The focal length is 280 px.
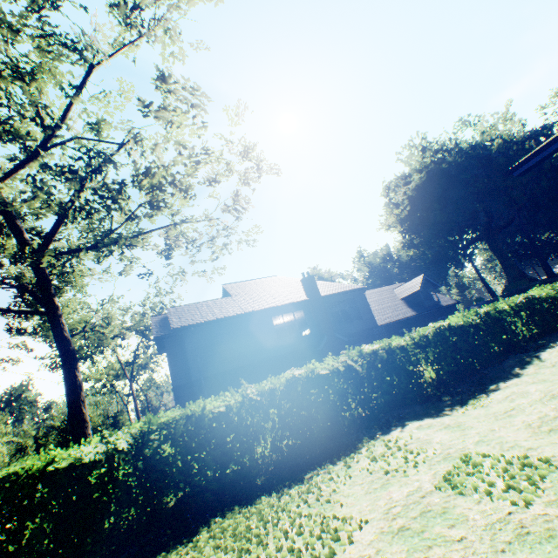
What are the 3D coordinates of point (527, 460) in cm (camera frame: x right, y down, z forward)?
(385, 281, 432)

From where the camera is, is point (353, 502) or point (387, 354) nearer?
point (353, 502)

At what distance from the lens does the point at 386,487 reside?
502cm

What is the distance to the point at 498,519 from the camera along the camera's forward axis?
3438 millimetres

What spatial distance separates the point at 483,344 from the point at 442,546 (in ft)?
42.0

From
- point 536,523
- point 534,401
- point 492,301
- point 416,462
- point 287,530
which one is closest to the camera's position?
point 536,523

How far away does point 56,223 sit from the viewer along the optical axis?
861 centimetres

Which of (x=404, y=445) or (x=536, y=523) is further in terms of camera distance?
(x=404, y=445)

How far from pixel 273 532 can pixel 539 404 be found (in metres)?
6.91

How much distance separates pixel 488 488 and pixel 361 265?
76.6m

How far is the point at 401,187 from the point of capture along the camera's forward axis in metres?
48.5

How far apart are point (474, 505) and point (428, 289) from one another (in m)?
27.5

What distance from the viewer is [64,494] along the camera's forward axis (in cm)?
659

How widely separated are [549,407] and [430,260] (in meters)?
53.1

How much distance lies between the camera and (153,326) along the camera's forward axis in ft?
62.1

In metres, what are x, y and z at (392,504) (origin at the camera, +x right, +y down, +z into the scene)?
(1.82, 3.61, 4.47)

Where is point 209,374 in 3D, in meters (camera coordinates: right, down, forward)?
(-4.41, 6.07, 17.73)

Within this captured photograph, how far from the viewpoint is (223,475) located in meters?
7.70

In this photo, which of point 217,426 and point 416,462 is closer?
point 416,462

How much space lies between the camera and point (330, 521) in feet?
15.1

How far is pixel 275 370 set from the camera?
63.1ft

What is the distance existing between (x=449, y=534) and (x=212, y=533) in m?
4.45

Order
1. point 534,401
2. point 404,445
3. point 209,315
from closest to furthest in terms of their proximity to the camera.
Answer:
point 404,445, point 534,401, point 209,315
